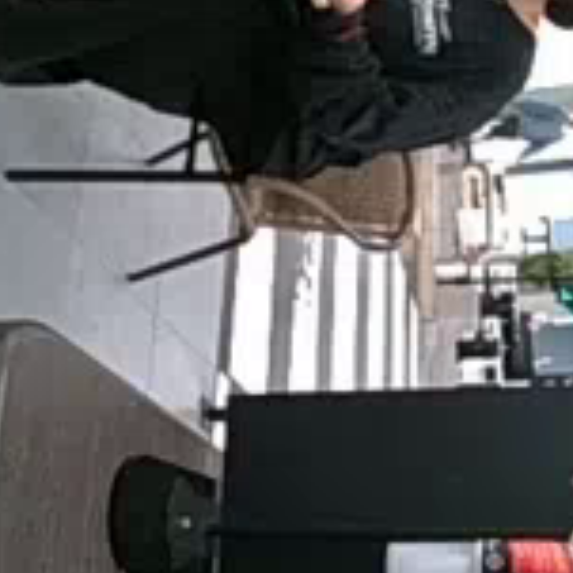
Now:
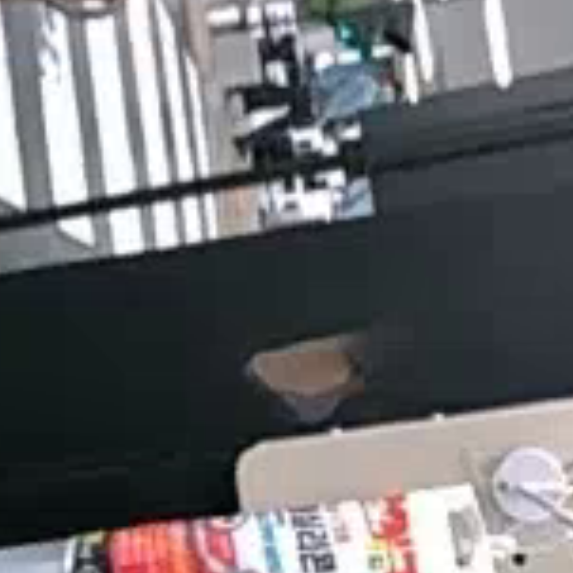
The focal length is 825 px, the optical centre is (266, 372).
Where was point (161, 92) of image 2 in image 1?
[387, 330]
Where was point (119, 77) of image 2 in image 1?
[355, 312]
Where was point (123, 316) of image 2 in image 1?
[483, 431]
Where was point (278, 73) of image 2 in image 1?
[494, 327]
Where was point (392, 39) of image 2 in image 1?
out of view
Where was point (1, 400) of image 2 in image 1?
[386, 476]
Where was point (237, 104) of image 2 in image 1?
[451, 350]
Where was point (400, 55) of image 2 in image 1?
out of view
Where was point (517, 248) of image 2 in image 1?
out of view
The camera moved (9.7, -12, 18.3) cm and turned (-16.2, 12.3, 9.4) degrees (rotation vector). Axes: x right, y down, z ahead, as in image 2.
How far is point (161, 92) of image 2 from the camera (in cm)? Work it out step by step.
Same point in image 1: (387, 330)
Lens distortion: small
With the camera's turn undone = (387, 330) rotated by (16.2, -12.3, -9.4) degrees = (181, 82)
Shift in x = 181 - 161 = 20 px
Pixels from centre = 181 - 266 = -85 px
Depth = (focal length * move right - pixels from centre * move ahead) / shift = (825 * 9.7 - (-85) * 18.3) / 20 = (8002.5 - (-1555.5)) / 20 = 9558 / 20 = 477.9 cm
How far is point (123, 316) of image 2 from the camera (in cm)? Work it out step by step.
Same point in image 1: (483, 431)
Lens distortion: small
With the camera's turn undone = (483, 431) rotated by (16.2, -12.3, -9.4) degrees = (291, 175)
Shift in x = 291 - 123 = 168 px
Pixels from centre = 291 - 266 = 25 px
Depth = (focal length * move right - pixels from centre * move ahead) / shift = (825 * 9.7 - 25 * 18.3) / 168 = (8002.5 - 457.5) / 168 = 7545 / 168 = 44.9 cm
